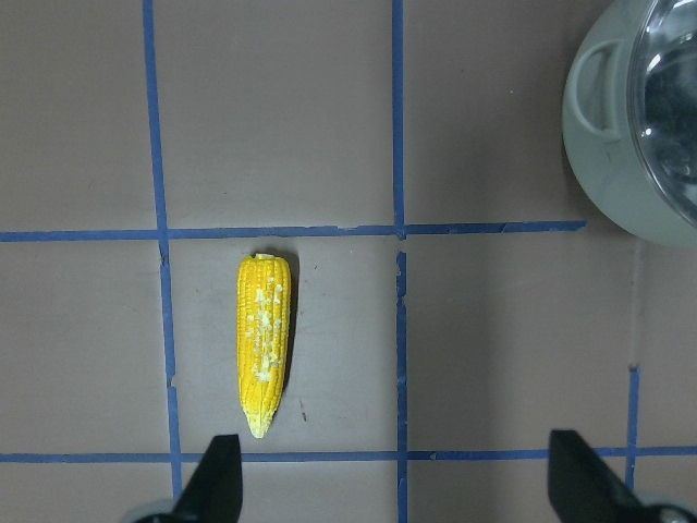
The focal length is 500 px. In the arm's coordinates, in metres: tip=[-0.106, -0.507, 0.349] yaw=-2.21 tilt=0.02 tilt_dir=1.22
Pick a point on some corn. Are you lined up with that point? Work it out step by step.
Corn: pixel (265, 272)
Spot straight below the gripper: (370, 280)
Error right in the image ≈ -0.099 m
Error up in the image ≈ 0.015 m
Image right, in the arm's axes = (cos(yaw), sin(yaw)) = (cos(-2.21), sin(-2.21)) = (-0.597, -0.803)
Image up, in the arm's axes = (-sin(yaw), cos(yaw)) = (0.803, -0.597)
Move = error right × image right + error up × image up = -0.099 × (-0.597, -0.803) + 0.015 × (0.803, -0.597) = (0.071, 0.071) m
Target = tip + move = (-0.106, -0.507) + (0.071, 0.071) = (-0.035, -0.436) m
Length of the move = √(0.071² + 0.071²) = 0.100 m
Lined up (within 0.02 m)? 0.100 ≥ 0.02, so no
